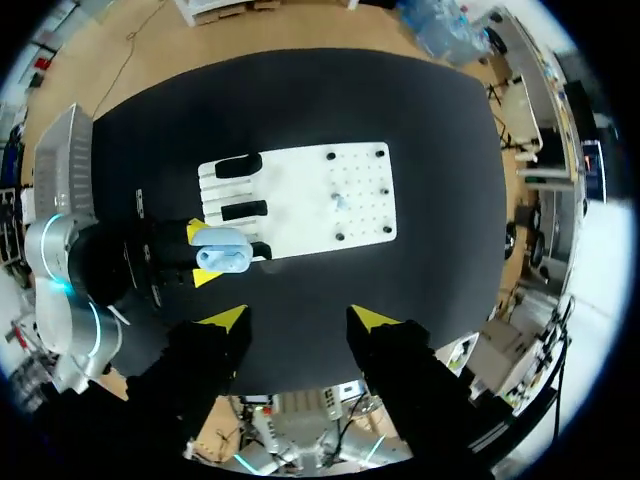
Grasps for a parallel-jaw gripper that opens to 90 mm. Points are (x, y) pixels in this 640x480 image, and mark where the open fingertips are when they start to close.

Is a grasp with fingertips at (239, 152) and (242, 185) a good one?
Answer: Yes

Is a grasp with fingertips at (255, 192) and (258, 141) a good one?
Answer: Yes

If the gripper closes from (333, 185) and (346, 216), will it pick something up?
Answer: Yes

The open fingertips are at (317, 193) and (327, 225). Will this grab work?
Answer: No

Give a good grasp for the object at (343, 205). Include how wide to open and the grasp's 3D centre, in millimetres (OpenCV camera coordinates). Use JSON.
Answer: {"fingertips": [[327, 206], [348, 198]], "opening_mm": 33, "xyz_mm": [44, -45, 302]}

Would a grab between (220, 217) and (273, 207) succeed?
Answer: Yes

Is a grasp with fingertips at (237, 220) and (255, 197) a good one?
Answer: No

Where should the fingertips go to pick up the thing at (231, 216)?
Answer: [[243, 194], [248, 223]]

